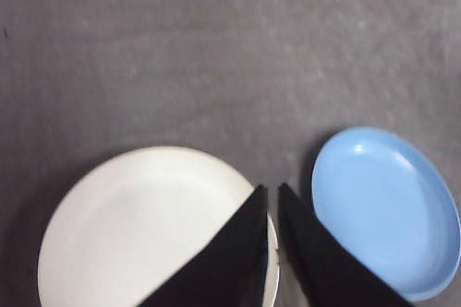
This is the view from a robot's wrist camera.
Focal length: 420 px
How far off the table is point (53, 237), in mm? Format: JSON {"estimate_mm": 22}
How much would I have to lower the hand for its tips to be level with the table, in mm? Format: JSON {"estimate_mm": 297}
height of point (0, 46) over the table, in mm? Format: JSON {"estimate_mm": 0}
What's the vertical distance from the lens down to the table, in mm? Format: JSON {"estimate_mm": 405}
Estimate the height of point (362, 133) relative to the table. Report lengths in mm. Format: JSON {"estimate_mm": 24}
